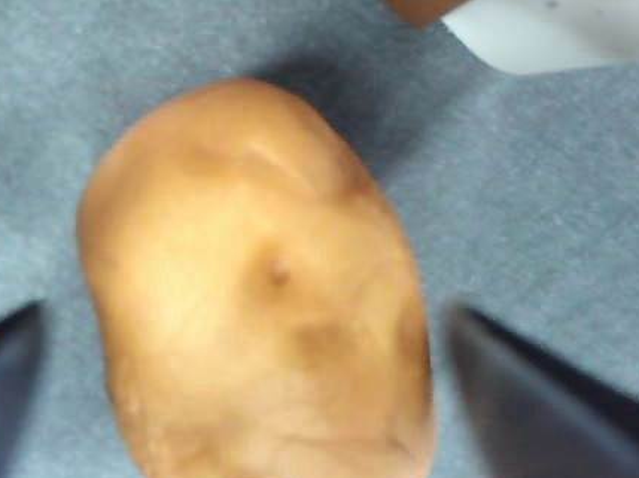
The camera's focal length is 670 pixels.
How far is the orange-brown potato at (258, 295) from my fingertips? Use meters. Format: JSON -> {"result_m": 0.033}
